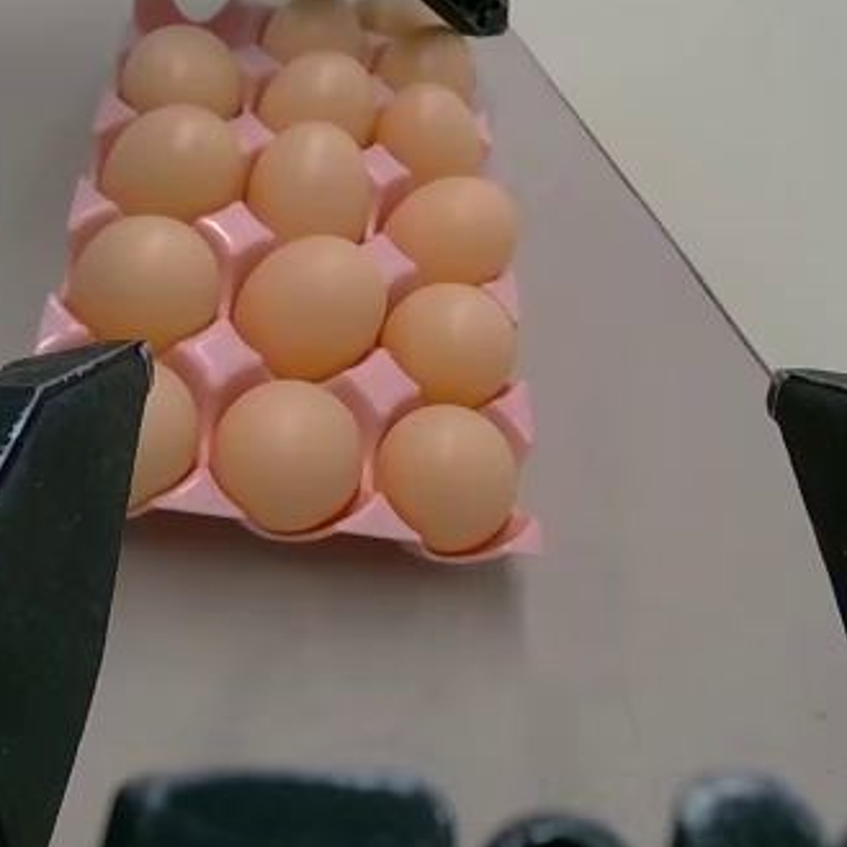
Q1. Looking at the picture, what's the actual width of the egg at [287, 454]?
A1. The egg at [287, 454]: about 3.9 centimetres.

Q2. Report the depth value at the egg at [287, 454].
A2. About 25.0 centimetres from the camera.

